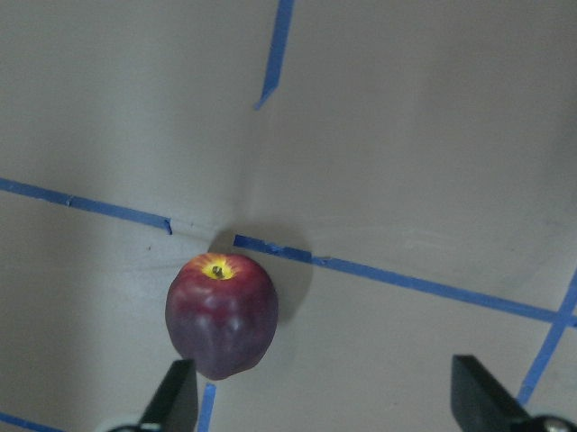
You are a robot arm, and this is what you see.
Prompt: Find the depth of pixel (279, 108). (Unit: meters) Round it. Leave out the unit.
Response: 0.29

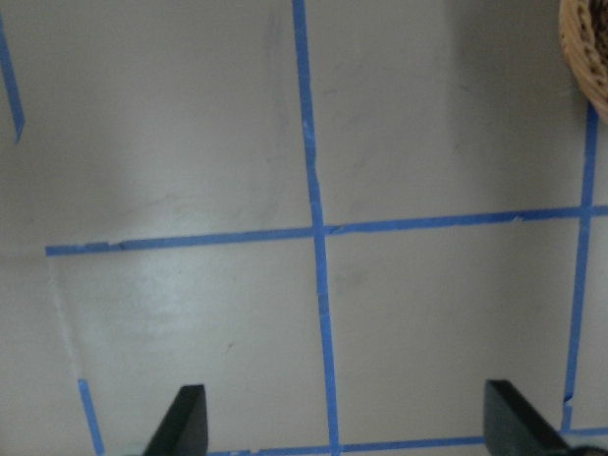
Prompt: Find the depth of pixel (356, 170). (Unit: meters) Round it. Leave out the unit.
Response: 0.39

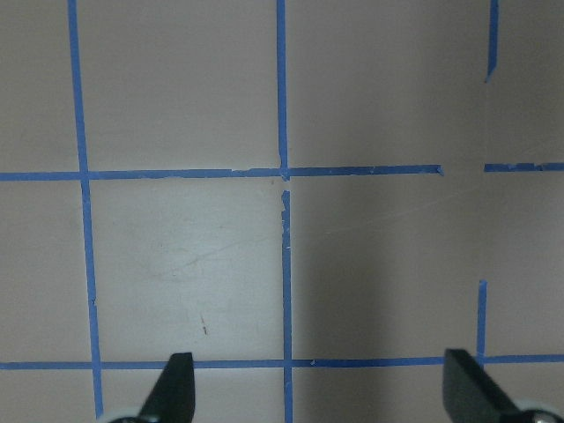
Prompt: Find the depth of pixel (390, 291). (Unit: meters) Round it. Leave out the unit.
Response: 0.50

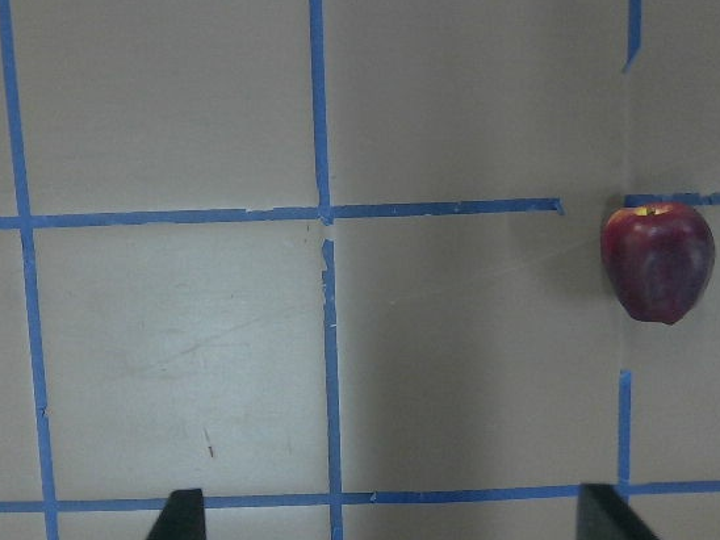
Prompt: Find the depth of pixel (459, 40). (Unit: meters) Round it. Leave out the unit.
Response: 0.47

